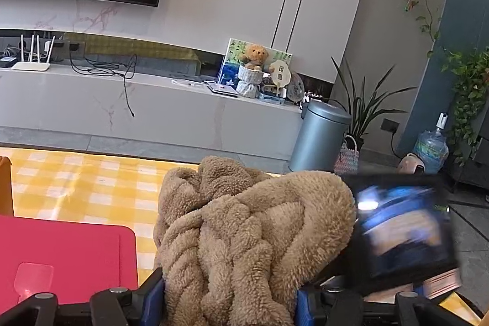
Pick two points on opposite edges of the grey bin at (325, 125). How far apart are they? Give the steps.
True size ≈ 21.2 cm
Edge pixels: (299, 133), (340, 147)
Size in pixels = √((340 - 299)² + (147 - 133)²) = 43 px
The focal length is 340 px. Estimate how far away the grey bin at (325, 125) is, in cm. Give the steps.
Distance = focal length × true size / size in pixels = 340 × 21.2 / 43 = 167.6 cm
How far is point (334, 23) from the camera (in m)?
1.698
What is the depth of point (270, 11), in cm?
159.7
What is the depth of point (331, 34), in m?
1.730
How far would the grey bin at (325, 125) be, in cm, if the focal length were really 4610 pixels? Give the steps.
Distance = focal length × true size / size in pixels = 4610 × 21.2 / 43 = 2272.8 cm
